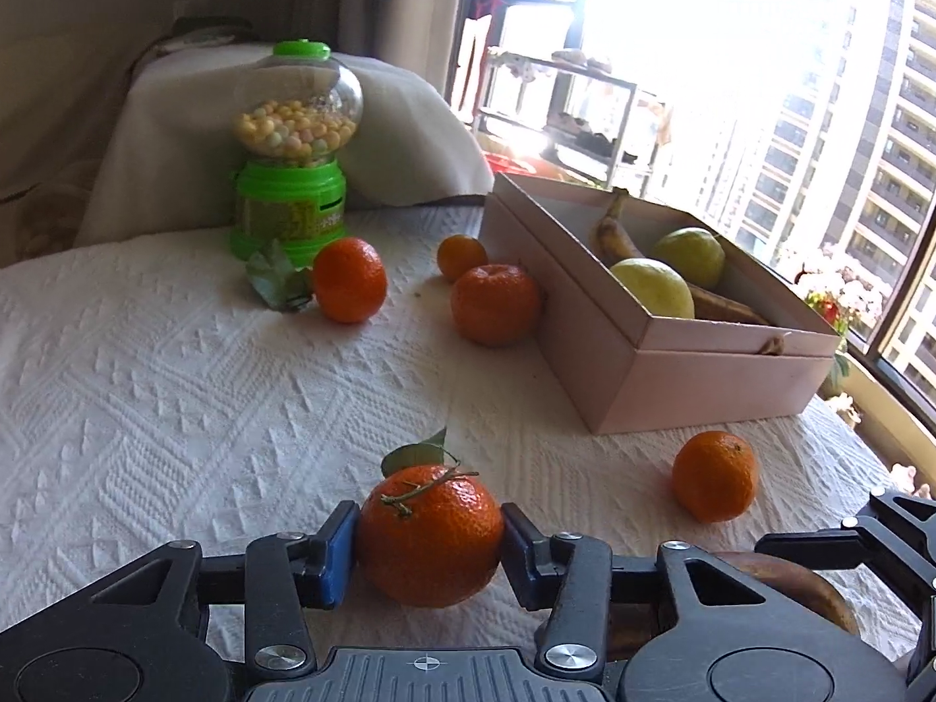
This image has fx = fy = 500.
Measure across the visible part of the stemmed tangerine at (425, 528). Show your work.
True size: about 3.9 cm
Endpoints: (362, 569), (486, 489)
Size in the image = sqrt((486 - 362)^2 + (569 - 489)^2) = 148 px
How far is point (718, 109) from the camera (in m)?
1.66
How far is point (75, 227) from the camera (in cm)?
30.7
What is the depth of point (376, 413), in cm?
21.6
